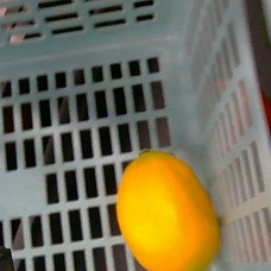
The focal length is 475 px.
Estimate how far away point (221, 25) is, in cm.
23.7
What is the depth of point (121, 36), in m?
0.349
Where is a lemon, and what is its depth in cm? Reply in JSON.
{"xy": [166, 214], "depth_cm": 28.2}
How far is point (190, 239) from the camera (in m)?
0.283
